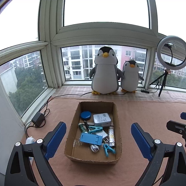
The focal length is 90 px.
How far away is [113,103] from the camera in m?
0.394

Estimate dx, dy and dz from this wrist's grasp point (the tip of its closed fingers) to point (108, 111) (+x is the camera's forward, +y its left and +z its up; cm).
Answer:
(29.0, -6.9, -4.7)

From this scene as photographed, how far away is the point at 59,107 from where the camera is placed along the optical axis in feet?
1.592

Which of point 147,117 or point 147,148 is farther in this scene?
point 147,117

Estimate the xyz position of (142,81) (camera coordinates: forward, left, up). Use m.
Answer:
(0.625, -0.398, 0.101)

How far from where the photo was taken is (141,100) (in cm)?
50.2

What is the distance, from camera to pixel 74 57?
62.4cm

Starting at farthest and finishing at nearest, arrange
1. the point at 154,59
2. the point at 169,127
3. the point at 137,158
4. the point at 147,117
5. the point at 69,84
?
the point at 69,84 → the point at 154,59 → the point at 147,117 → the point at 137,158 → the point at 169,127

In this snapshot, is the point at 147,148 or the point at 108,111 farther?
the point at 108,111

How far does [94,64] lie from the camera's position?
637 mm

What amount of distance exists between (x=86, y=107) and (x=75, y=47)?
17.50 inches

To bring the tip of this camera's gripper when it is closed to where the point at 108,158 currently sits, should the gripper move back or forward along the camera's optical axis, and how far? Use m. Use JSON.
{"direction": "forward", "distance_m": 0.105}

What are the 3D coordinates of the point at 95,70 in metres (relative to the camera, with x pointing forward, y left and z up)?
(0.535, -0.015, 0.138)

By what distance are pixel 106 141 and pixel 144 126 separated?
0.643 ft

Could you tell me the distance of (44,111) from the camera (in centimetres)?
44.6

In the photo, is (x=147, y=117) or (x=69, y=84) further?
(x=69, y=84)

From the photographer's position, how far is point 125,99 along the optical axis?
51.8cm

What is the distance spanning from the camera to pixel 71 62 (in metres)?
0.651

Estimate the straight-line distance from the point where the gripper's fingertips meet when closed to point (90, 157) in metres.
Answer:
0.210

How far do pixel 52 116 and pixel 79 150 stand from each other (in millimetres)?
244

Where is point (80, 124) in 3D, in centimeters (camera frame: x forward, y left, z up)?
(35.1, 5.5, -13.3)

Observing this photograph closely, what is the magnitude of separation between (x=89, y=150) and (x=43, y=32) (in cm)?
72.4

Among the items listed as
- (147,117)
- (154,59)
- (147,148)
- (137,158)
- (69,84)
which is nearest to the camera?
(147,148)

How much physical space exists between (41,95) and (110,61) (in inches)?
19.92

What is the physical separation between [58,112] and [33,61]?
0.374 m

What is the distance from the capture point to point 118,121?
302 millimetres

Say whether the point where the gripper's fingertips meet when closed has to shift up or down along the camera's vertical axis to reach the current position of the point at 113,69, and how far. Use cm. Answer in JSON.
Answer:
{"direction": "up", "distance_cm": 18.2}
